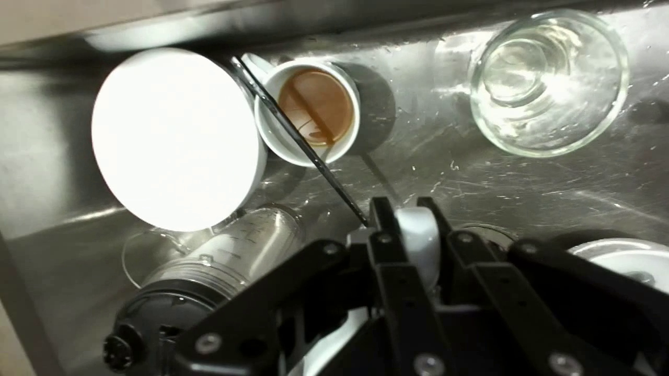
**Give me the range from the camera to the mug at [272, 133].**
334mm

**How far is it from the white dish at [177, 139] over to the mug at [272, 133]?**
84mm

**the depth at the stick at [298, 137]?**
318mm

